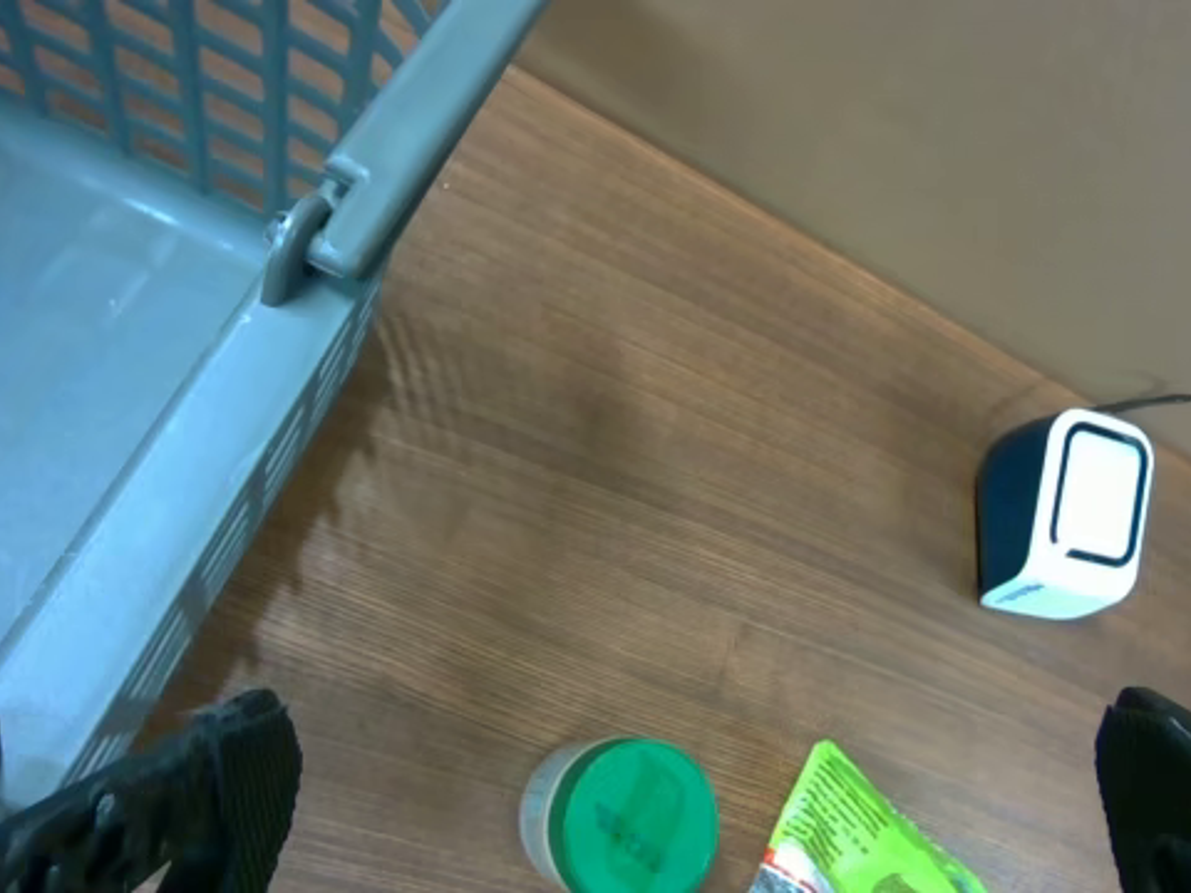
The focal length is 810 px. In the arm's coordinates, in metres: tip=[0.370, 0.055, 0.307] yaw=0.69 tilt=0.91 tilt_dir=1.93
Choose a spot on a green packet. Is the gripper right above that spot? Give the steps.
Green packet: pixel (844, 847)
Going straight down, the gripper lands at: (426, 761)
Gap right in the picture ≈ 0.210 m
Gap up in the picture ≈ -0.039 m
Picture right, in the arm's axes = (cos(yaw), sin(yaw)) = (cos(0.69), sin(0.69)) = (0.771, 0.637)
Picture up, in the arm's axes = (-sin(yaw), cos(yaw)) = (-0.637, 0.771)
Move = gap right · picture right + gap up · picture up = 0.210 · (0.771, 0.637) + (-0.039) · (-0.637, 0.771) = (0.187, 0.104) m
Goal = tip + move = (0.370, 0.055) + (0.187, 0.104) = (0.557, 0.159) m
Length of the move = √(0.187² + 0.104²) = 0.214 m
Lined up (within 0.02 m)? 0.214 ≥ 0.02, so no
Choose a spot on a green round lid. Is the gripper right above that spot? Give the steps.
Green round lid: pixel (636, 822)
Going straight down, the gripper lands at: (426, 761)
Gap right in the picture ≈ 0.075 m
Gap up in the picture ≈ -0.022 m
Picture right, in the arm's axes = (cos(yaw), sin(yaw)) = (cos(0.69), sin(0.69)) = (0.771, 0.637)
Picture up, in the arm's axes = (-sin(yaw), cos(yaw)) = (-0.637, 0.771)
Move = gap right · picture right + gap up · picture up = 0.075 · (0.771, 0.637) + (-0.022) · (-0.637, 0.771) = (0.072, 0.031) m
Goal = tip + move = (0.370, 0.055) + (0.072, 0.031) = (0.442, 0.086) m
Length of the move = √(0.072² + 0.031²) = 0.078 m
Lined up (within 0.02 m)? 0.078 ≥ 0.02, so no
